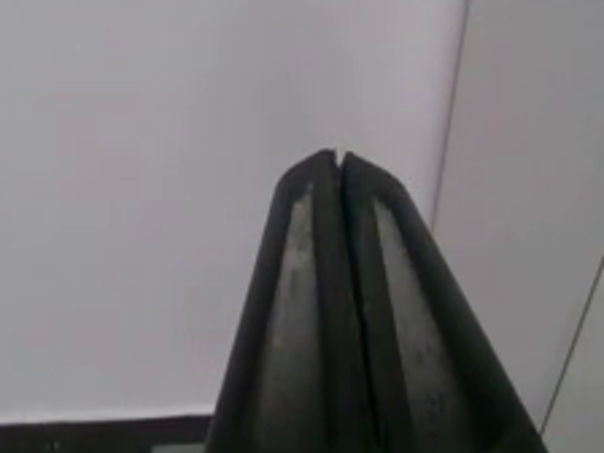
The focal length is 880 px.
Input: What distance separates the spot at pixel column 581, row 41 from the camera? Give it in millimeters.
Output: Somewhere near 441 mm.
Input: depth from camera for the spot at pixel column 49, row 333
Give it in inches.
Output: Close to 32.6 in.
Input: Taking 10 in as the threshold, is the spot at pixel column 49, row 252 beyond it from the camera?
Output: Yes
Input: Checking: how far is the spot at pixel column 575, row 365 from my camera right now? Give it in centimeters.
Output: The camera is 48.6 cm from the spot at pixel column 575, row 365.
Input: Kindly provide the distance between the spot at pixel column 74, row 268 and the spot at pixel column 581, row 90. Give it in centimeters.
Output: 48.4 cm
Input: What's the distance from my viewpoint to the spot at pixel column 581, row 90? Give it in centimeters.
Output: Approximately 44.4 cm.
